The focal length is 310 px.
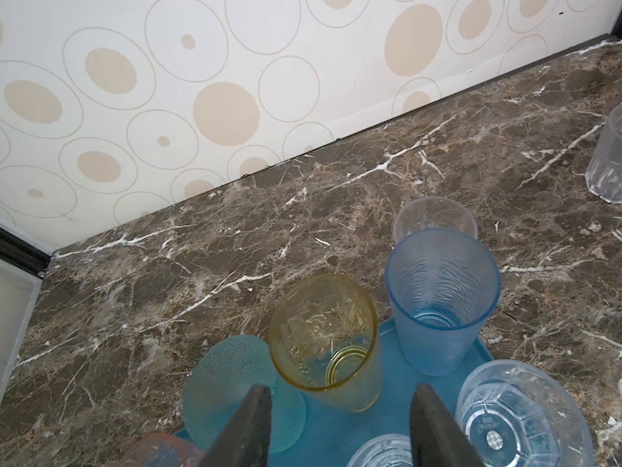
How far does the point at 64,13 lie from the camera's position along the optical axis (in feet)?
1.303

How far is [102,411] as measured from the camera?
408mm

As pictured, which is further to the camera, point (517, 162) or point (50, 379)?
point (50, 379)

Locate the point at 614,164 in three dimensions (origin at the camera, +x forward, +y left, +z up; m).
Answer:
(0.324, -0.354, 0.075)

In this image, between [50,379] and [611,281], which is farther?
[50,379]

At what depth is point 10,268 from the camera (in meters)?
0.603

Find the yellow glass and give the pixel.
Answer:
(326, 344)

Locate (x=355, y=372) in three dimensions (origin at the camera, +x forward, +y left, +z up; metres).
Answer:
(0.201, -0.030, -0.085)

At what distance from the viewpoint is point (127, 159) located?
1.791ft

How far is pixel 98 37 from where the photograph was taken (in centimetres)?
42.2

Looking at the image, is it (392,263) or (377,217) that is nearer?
(392,263)

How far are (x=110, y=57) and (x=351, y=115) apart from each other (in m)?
0.373

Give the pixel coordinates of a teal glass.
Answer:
(231, 383)

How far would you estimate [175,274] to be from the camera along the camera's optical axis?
497 millimetres

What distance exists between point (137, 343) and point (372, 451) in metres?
0.355

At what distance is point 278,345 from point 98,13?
0.441 metres

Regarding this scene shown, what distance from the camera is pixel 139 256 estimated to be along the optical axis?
540mm

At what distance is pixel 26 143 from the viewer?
1.623 feet

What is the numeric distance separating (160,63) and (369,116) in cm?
34.7
